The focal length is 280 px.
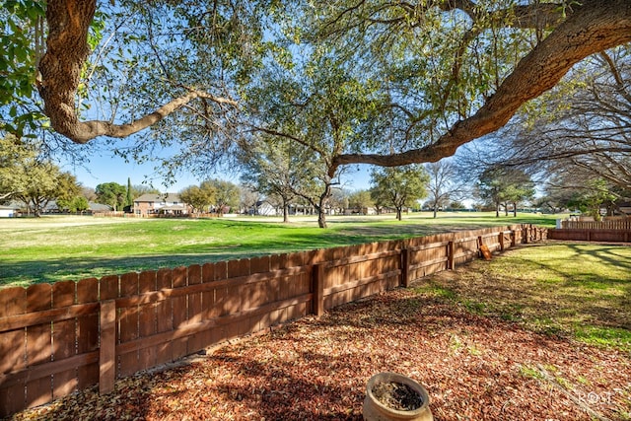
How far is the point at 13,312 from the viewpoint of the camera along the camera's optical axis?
2.50 m

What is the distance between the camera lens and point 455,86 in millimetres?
4812

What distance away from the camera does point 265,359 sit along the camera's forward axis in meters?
3.55

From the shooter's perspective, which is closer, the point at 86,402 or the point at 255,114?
the point at 86,402

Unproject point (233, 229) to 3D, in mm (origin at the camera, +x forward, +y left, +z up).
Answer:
(22547, 6655, -1514)

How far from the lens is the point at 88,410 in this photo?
2613mm

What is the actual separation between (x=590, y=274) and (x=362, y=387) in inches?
370

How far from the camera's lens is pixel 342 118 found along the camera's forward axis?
6262mm

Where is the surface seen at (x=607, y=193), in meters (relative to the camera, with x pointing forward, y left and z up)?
(19.16, -20.08, 1.15)

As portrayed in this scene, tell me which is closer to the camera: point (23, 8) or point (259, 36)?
point (23, 8)

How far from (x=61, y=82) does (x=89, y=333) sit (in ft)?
8.67

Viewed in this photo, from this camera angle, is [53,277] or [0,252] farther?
[0,252]

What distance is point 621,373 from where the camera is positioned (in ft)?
10.9

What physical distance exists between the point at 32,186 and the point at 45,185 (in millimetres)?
1362

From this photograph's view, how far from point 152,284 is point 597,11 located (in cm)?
538

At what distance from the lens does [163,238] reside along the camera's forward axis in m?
17.7

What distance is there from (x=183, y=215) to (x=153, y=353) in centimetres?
5385

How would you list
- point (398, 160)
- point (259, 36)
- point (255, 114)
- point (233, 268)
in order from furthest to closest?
1. point (255, 114)
2. point (259, 36)
3. point (398, 160)
4. point (233, 268)

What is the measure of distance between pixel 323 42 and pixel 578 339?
25.0 feet

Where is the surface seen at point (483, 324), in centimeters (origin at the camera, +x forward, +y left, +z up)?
(471, -284, -193)

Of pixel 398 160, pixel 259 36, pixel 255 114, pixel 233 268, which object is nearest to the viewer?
pixel 233 268

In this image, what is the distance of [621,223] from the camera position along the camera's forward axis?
1611cm

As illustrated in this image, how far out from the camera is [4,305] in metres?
2.46
